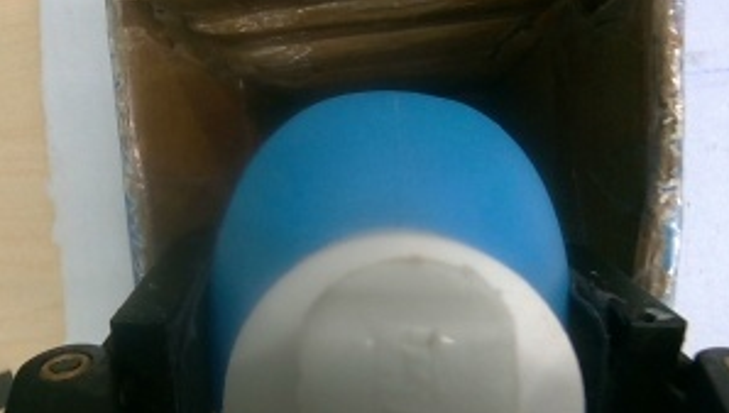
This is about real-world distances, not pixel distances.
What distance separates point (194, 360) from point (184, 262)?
0.02m

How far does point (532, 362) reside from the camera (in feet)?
0.20

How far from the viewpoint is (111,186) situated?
0.917ft

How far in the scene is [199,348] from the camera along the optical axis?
0.08 meters

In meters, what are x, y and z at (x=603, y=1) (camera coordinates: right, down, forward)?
(0.049, -0.042, 0.115)

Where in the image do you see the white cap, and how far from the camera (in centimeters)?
[404, 375], 5.8 centimeters

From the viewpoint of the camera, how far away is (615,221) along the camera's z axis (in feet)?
0.29

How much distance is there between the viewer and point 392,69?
7.26 inches

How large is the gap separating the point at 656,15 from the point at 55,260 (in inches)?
12.18

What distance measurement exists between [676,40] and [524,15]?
0.173ft

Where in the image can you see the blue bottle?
(387, 228)

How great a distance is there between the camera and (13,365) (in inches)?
11.76

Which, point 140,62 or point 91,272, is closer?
point 140,62

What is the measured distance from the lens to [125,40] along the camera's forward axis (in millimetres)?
104

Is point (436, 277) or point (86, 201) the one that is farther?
point (86, 201)

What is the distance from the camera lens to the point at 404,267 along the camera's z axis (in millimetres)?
66

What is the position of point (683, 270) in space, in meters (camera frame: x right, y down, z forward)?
(0.151, 0.031, 0.264)

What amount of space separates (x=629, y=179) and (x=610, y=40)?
0.095 ft

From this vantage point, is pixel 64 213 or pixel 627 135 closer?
pixel 627 135
